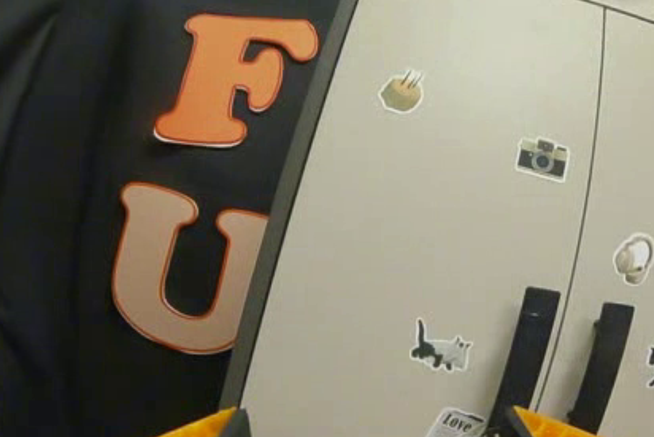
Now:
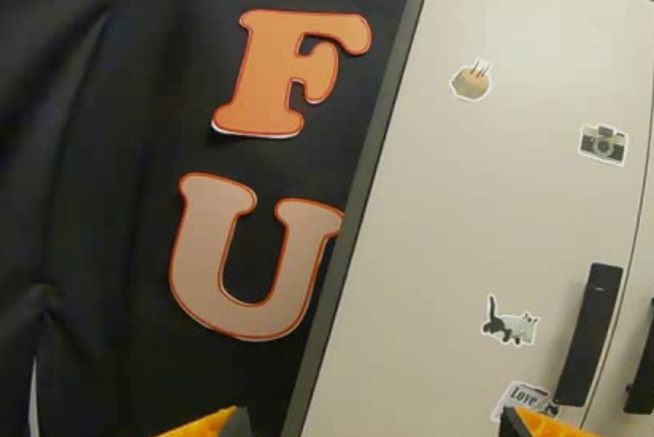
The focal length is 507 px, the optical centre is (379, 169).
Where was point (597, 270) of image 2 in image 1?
[533, 294]
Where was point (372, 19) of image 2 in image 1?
[318, 25]
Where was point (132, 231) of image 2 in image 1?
[76, 240]
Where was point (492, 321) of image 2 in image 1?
[422, 346]
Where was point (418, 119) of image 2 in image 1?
[344, 132]
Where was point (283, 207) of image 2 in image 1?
[224, 218]
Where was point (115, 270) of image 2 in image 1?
[60, 281]
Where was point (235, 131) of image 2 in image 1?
[177, 139]
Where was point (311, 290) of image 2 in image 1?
[245, 304]
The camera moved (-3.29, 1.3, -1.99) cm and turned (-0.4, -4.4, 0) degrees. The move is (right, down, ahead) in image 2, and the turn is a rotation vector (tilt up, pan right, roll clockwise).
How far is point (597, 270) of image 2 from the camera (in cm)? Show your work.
Match in image 1: (533, 294)
Lens distortion: too large to triangulate
Depth ~ 40.6 cm
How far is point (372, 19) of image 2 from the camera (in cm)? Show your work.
Match in image 1: (318, 25)
Lens distortion: too large to triangulate
Depth ~ 102.4 cm
